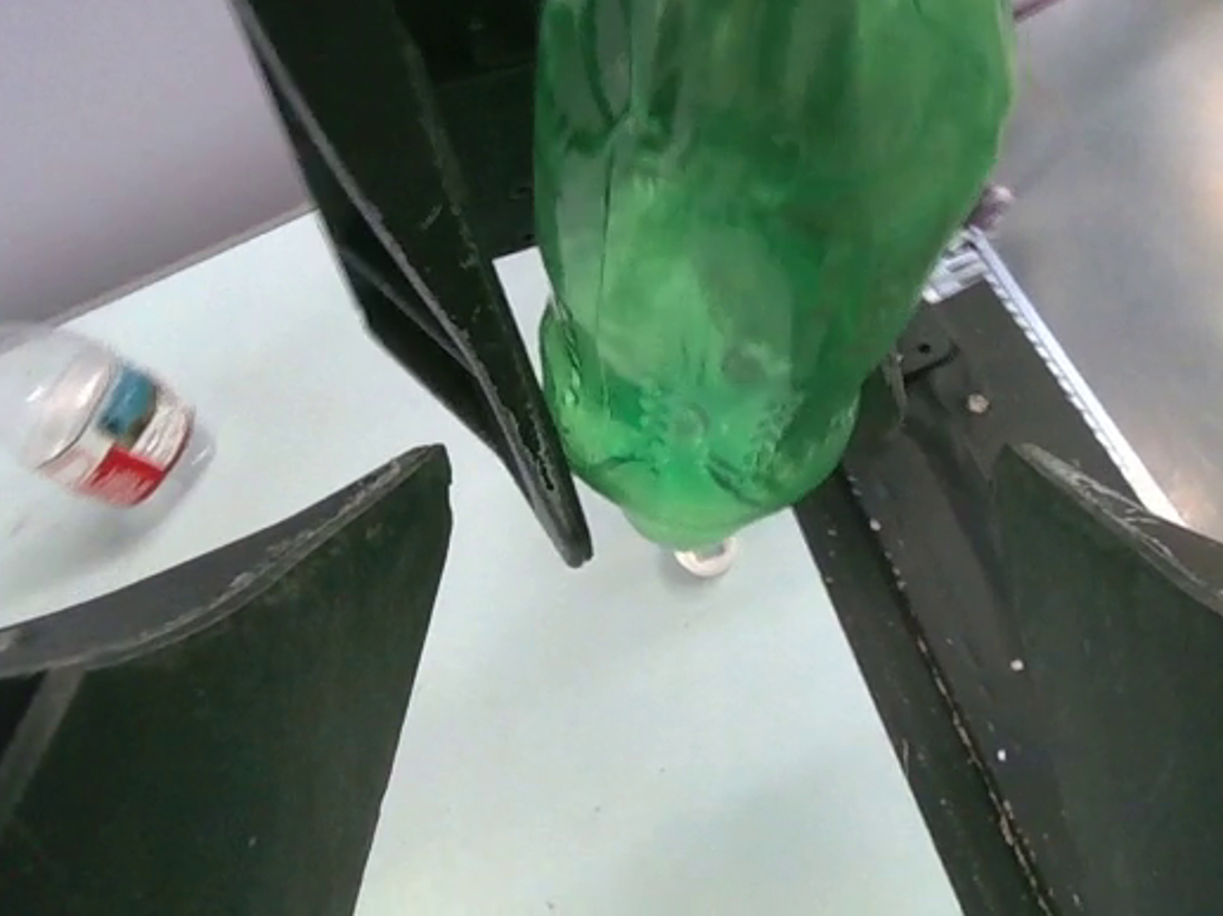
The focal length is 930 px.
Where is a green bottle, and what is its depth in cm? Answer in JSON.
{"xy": [774, 98], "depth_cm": 9.6}
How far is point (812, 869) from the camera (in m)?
0.38
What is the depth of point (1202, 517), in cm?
41.8
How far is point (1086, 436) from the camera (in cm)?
44.9
